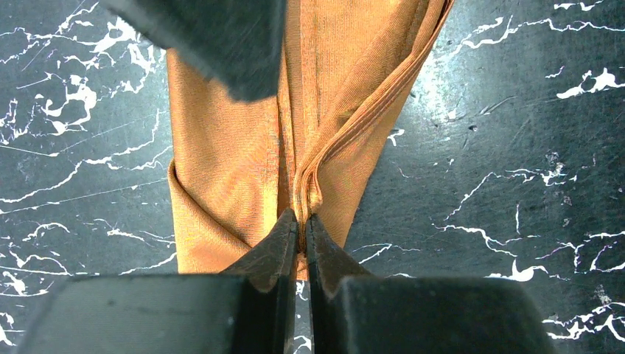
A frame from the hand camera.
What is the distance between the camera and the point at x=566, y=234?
6.8 in

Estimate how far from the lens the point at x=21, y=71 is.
8.3 in

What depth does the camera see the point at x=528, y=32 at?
6.4 in

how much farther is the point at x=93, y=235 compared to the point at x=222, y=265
1.4 in

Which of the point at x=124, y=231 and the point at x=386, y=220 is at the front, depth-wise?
The point at x=386, y=220

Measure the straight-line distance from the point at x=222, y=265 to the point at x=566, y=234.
7.5 in

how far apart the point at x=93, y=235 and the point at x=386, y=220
7.8 in

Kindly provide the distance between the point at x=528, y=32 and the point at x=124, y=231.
10.5 in

